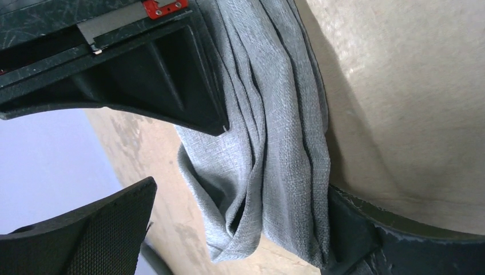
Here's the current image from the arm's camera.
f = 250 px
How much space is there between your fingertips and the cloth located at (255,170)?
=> 1.5 centimeters.
